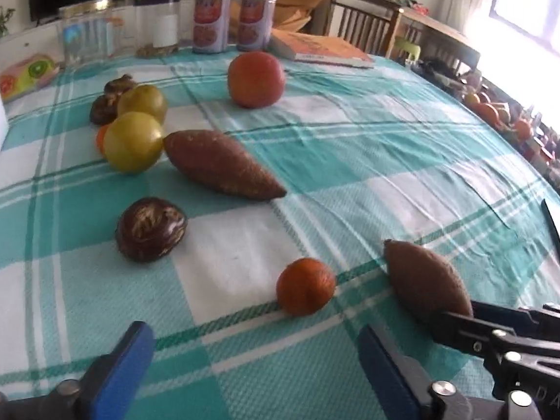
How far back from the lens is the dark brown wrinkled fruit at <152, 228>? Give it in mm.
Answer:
Close to 171 millimeters.
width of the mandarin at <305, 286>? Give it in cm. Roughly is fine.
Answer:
3 centimeters or so.
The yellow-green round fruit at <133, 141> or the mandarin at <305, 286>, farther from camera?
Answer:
The yellow-green round fruit is the farther one.
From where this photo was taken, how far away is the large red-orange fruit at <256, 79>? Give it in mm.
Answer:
Looks like 285 millimeters.
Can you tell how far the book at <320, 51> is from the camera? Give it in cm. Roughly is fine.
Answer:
It's 49 centimeters away.
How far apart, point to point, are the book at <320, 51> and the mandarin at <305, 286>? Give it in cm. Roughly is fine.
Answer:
Best guess: 53 centimeters.
